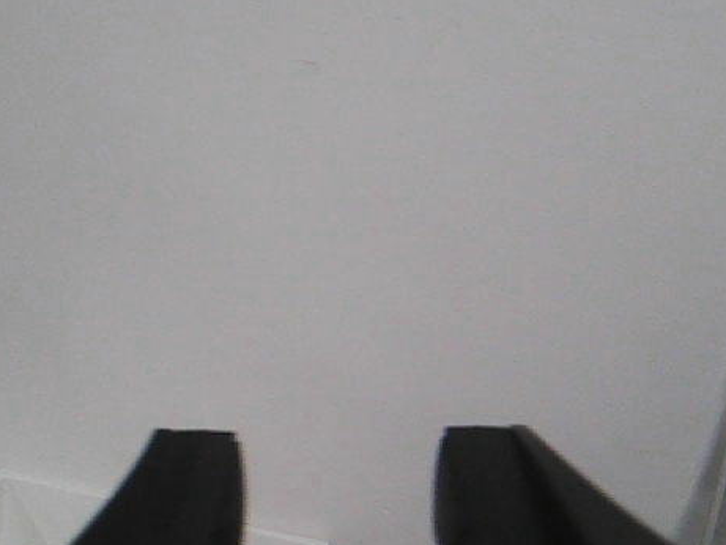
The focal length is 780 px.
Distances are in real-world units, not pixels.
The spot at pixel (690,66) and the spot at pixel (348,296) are 33.3 centimeters apart.
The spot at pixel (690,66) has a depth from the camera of 63.4 centimeters.
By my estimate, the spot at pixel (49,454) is 72.0 centimeters from the camera.
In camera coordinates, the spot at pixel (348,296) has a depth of 67.9 centimeters.
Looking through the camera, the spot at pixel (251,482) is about 70.8 centimeters away.
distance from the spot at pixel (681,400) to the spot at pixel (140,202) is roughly 49.4 centimeters
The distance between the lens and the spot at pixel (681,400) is 66.7 centimeters.
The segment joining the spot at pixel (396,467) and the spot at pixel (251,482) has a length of 13.3 centimeters.
